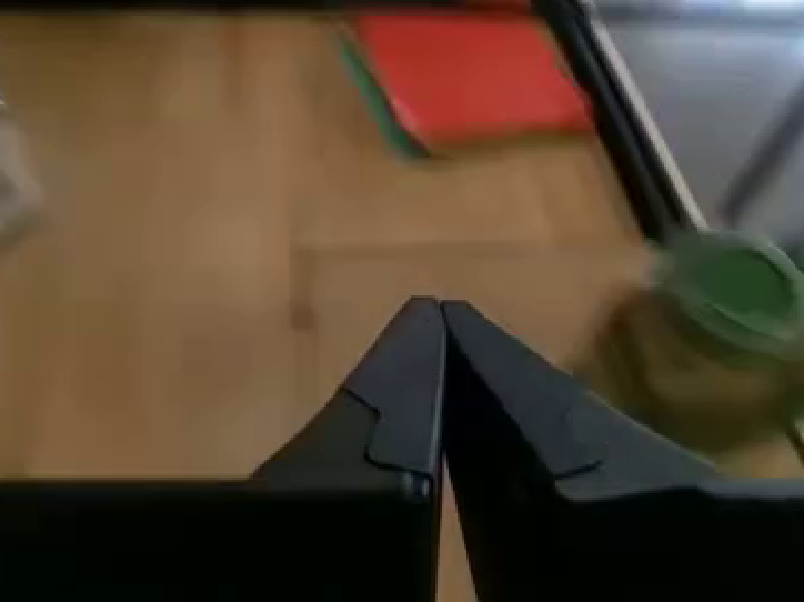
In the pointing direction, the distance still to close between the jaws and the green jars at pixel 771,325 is 8.2 centimeters.
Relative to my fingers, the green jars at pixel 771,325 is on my right.
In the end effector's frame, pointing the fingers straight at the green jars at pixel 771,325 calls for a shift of 10.1 centimeters to the right and 4.6 centimeters down.
